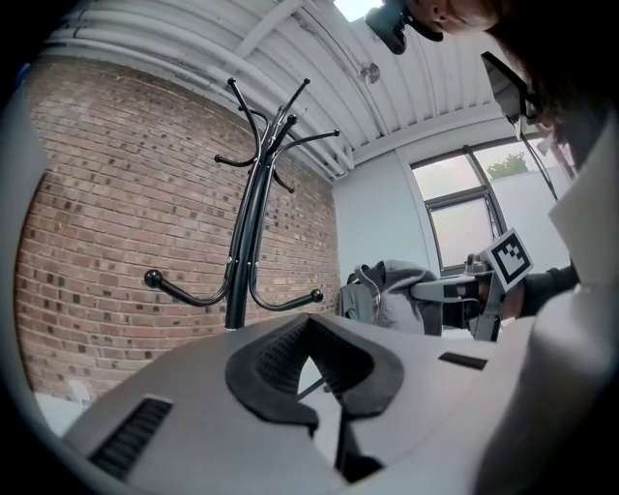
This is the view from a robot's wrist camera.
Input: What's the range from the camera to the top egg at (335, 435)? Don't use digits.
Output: no top egg visible
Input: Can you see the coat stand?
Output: yep
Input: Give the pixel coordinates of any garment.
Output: (393, 296)
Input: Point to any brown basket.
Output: not in the image
